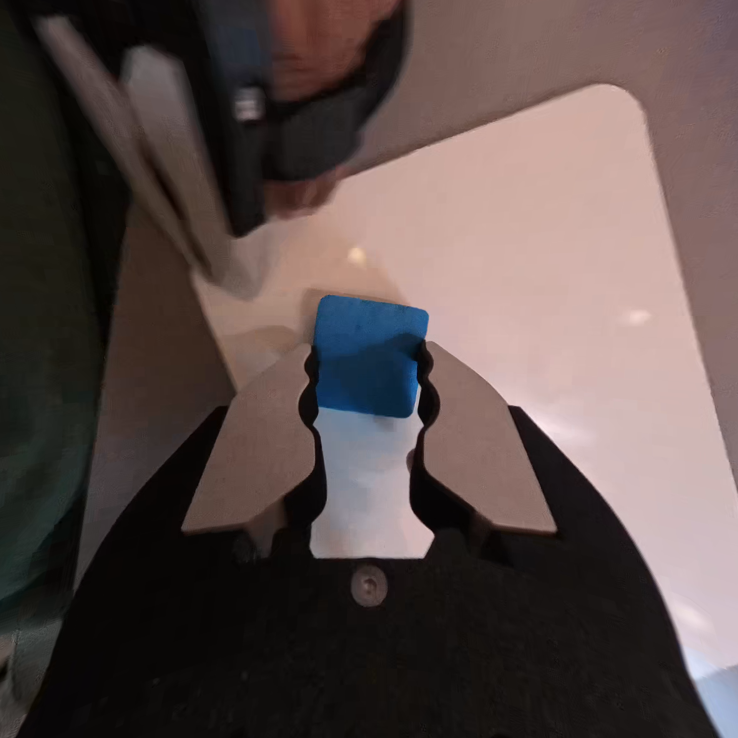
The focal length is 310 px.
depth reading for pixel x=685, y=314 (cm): 15.7
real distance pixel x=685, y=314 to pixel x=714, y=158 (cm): 7.6
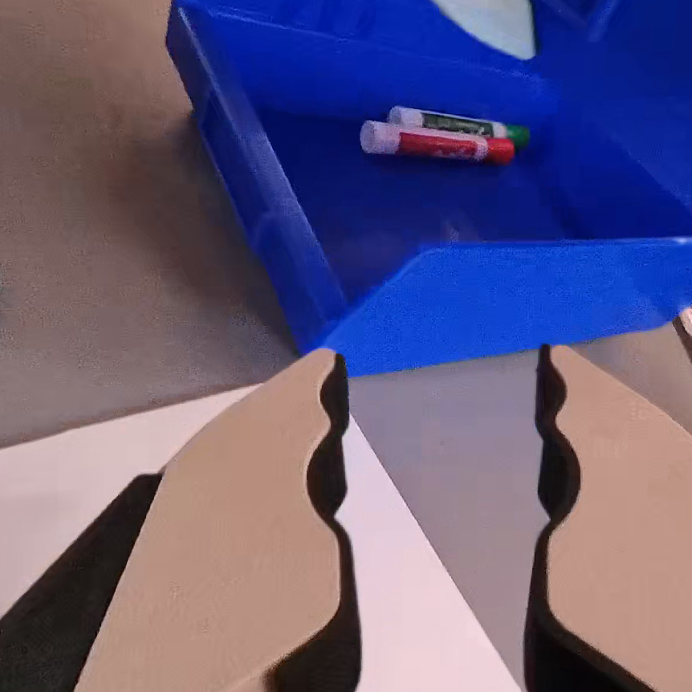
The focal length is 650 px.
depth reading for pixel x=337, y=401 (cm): 11.8
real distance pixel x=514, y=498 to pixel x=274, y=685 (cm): 25.6
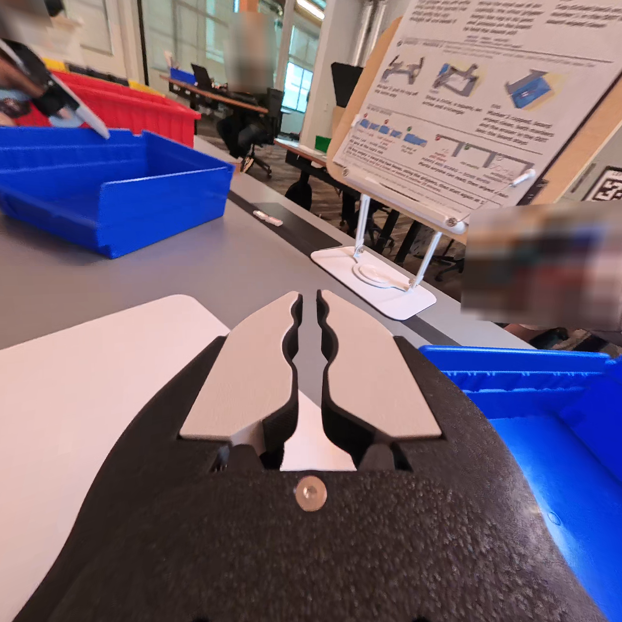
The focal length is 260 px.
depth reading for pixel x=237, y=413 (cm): 6.8
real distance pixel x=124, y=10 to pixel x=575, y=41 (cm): 741.8
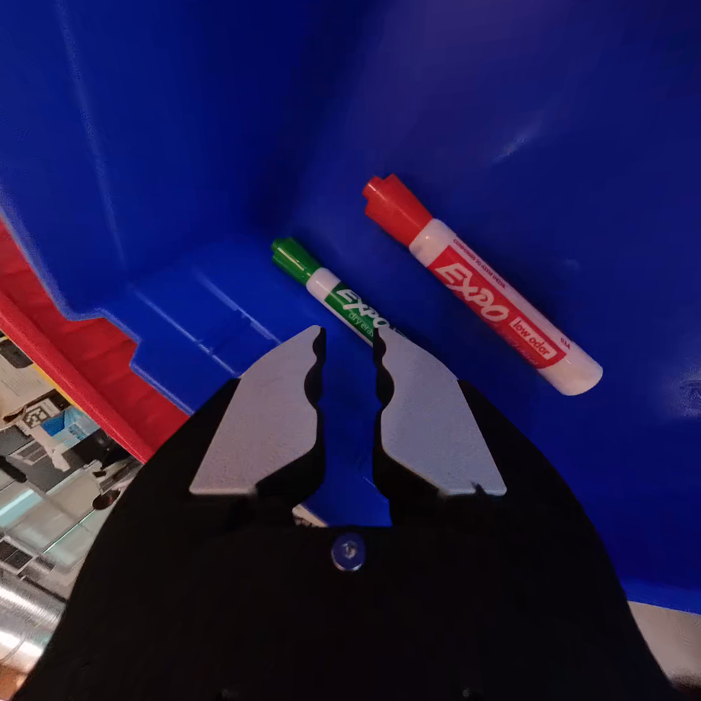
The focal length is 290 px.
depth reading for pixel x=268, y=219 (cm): 17.4
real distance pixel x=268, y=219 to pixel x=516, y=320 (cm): 14.4
